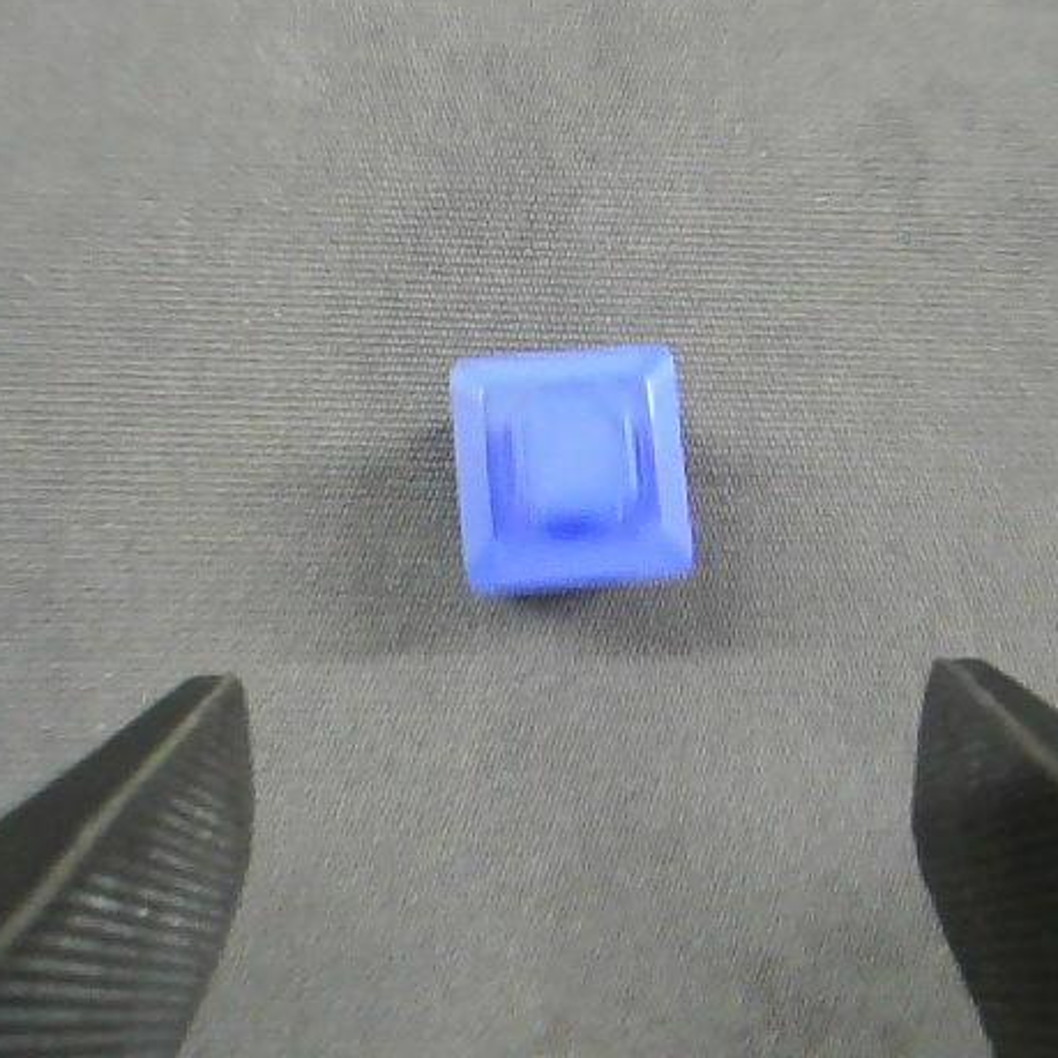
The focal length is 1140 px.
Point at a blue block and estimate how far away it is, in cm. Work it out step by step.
Pixel: (572, 487)
Endpoints: (561, 354), (582, 586)
Span in the image = √((582 - 561)² + (586 - 354)²) = 233 px
True span ≈ 4.6 cm
Distance from the camera = focal length · true span / span in the image = 1140 · 4.6 / 233 = 22.5 cm
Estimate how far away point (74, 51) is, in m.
0.30
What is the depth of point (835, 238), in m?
0.30
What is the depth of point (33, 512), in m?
0.29
